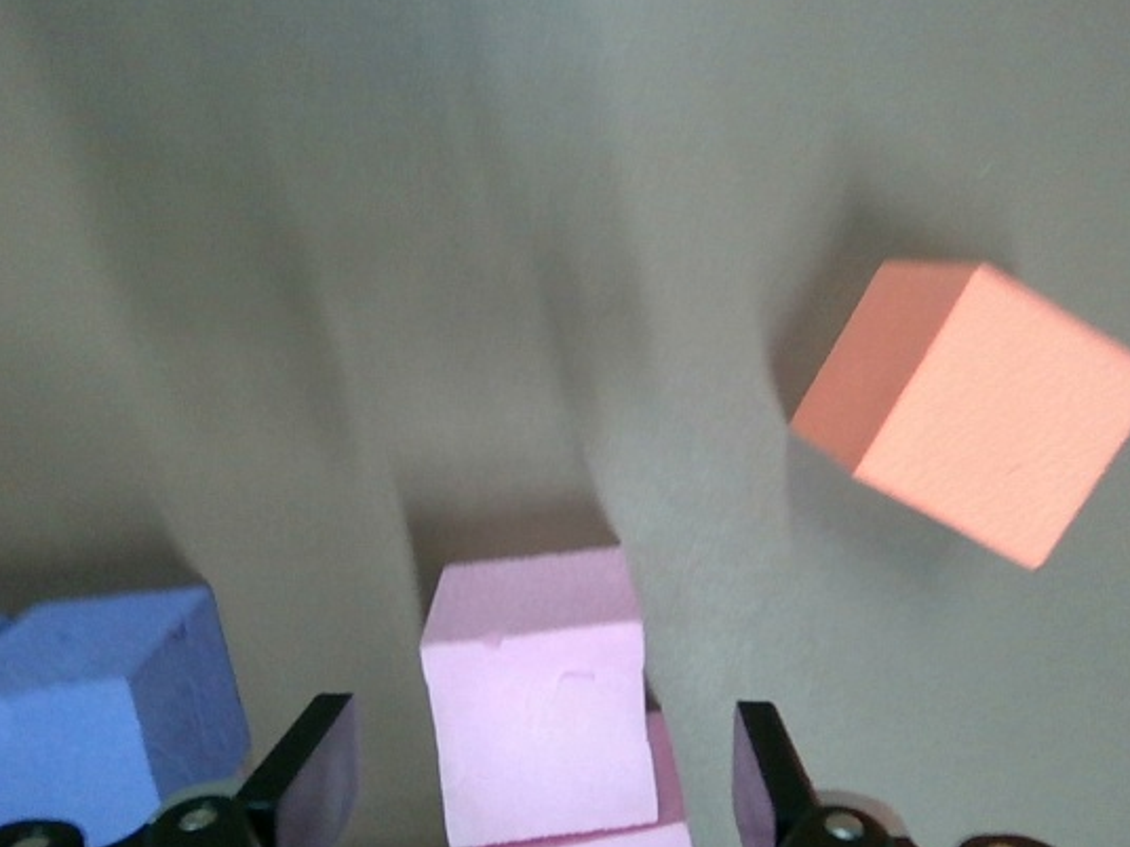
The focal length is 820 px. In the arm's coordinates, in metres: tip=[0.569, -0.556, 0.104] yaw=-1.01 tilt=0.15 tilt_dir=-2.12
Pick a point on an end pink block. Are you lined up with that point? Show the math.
End pink block: pixel (536, 715)
Going straight down, the gripper lands at: (544, 660)
Gap right in the picture ≈ -0.002 m
Gap up in the picture ≈ -0.015 m
Picture right, in the arm's axes = (cos(yaw), sin(yaw)) = (cos(-1.01), sin(-1.01)) = (0.532, -0.847)
Picture up, in the arm's axes = (-sin(yaw), cos(yaw)) = (0.847, 0.532)
Move = gap right × picture right + gap up × picture up = -0.002 × (0.532, -0.847) + (-0.015) × (0.847, 0.532) = (-0.014, -0.006) m
New position = tip + move = (0.569, -0.556) + (-0.014, -0.006) = (0.555, -0.562) m
Length of the move = √((-0.014)² + (-0.006)²) = 0.015 m
Lined up (within 0.02 m)? 0.015 < 0.02, so yes
